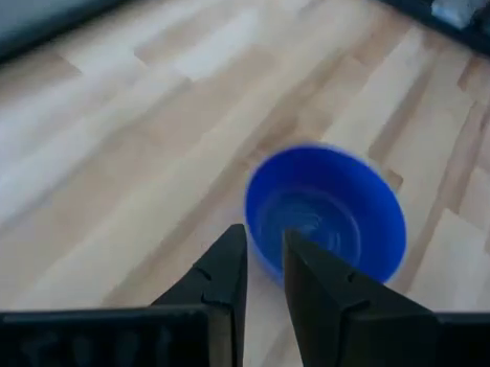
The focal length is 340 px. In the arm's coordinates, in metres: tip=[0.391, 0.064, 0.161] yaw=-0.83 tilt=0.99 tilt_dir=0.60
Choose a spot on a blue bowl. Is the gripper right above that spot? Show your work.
Blue bowl: pixel (316, 192)
Spot straight below the gripper: (208, 337)
Error right in the picture ~ 0.087 m
Error up in the picture ~ 0.117 m
Picture right, in the arm's axes = (cos(yaw), sin(yaw)) = (cos(-0.83), sin(-0.83)) = (0.675, -0.738)
Picture up, in the arm's axes = (-sin(yaw), cos(yaw)) = (0.738, 0.675)
Move = error right * picture right + error up * picture up = 0.087 * (0.675, -0.738) + 0.117 * (0.738, 0.675) = (0.145, 0.015) m
New position = tip + move = (0.391, 0.064) + (0.145, 0.015) = (0.536, 0.079) m
Distance to move = sqrt(0.145**2 + 0.015**2) = 0.146 m
Lined up (within 0.02 m)? 0.146 >= 0.02, so no
